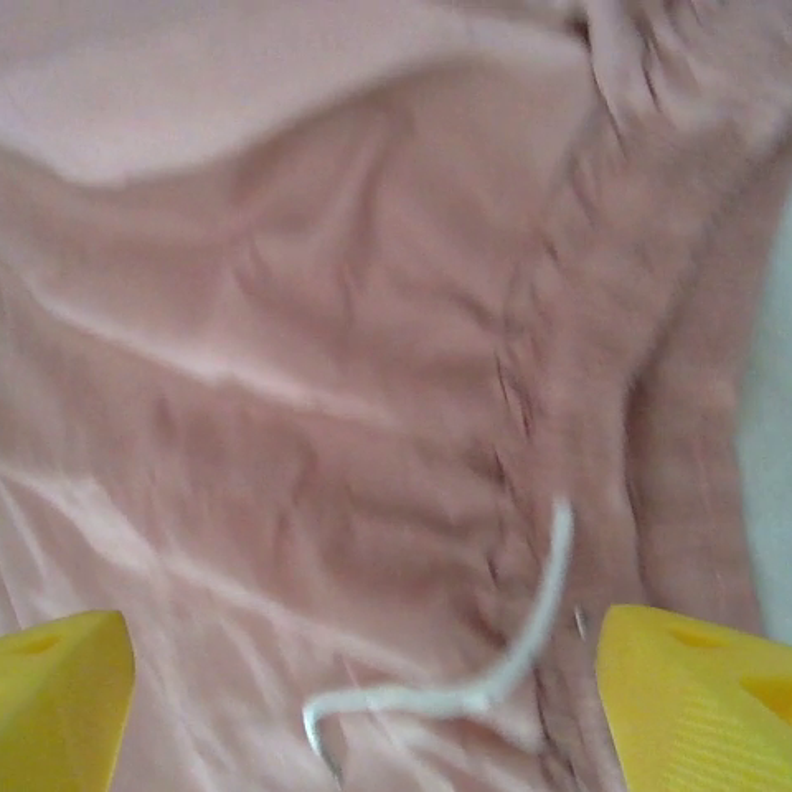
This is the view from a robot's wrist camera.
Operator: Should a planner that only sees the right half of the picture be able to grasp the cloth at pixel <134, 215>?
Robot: no
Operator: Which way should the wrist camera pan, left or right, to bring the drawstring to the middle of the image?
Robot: right
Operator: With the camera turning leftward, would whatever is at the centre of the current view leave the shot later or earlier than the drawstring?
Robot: later
